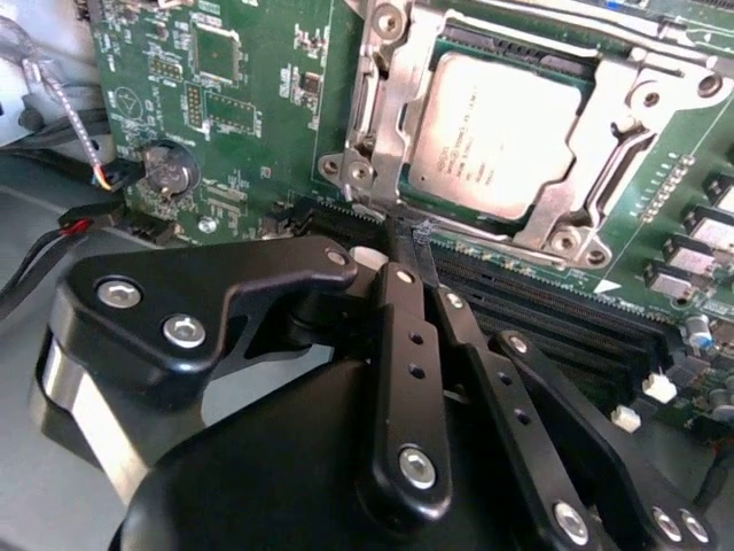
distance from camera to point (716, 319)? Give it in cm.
14.8cm
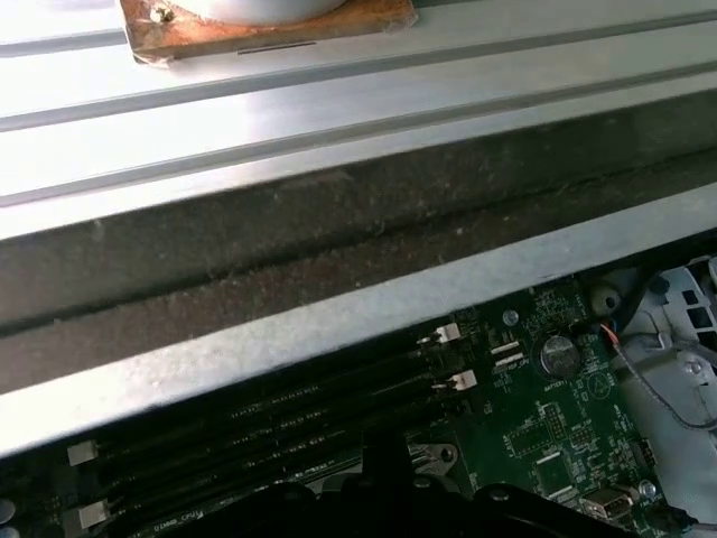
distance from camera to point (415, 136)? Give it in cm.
24.9cm
